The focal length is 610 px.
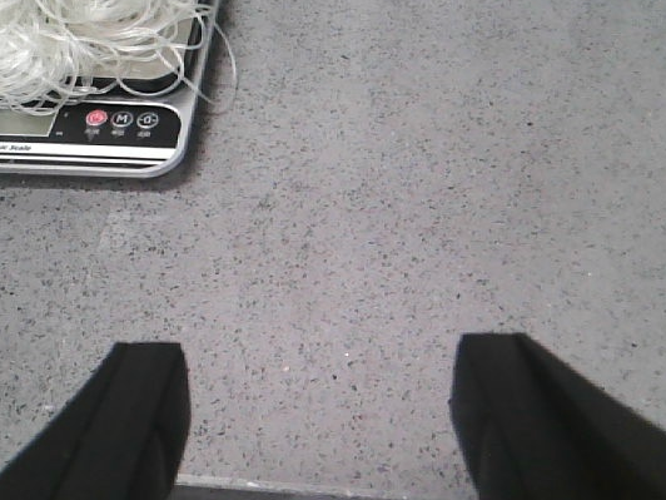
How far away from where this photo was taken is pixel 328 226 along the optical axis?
332mm

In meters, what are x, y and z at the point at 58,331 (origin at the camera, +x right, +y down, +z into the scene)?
(-0.131, 0.039, 0.294)

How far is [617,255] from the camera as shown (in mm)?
327

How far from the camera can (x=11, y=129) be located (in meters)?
0.337

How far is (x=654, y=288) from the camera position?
316 mm

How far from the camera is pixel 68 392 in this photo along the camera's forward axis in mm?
278

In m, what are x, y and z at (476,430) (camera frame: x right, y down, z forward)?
(0.022, 0.027, 0.097)

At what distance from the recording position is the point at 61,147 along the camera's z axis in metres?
0.330

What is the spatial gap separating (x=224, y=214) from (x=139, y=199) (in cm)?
4.9

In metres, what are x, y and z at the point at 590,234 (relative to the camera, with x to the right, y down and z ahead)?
(0.136, -0.008, 0.334)

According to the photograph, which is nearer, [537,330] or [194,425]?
[194,425]

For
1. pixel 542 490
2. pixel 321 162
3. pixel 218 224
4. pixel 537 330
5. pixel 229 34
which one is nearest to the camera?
pixel 542 490

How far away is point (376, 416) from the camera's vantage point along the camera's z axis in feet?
0.907

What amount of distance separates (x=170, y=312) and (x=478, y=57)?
263 mm

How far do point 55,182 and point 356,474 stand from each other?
8.92 inches

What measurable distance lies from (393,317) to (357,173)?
0.303 feet

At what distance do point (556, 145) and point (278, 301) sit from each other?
0.628ft

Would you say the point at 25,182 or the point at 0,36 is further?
the point at 25,182

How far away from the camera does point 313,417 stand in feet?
0.903

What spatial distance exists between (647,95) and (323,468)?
30.5cm

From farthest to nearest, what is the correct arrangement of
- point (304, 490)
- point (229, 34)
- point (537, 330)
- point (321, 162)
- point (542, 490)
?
point (229, 34) > point (321, 162) > point (537, 330) > point (304, 490) > point (542, 490)

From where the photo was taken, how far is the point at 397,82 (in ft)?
1.303

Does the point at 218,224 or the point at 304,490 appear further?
the point at 218,224
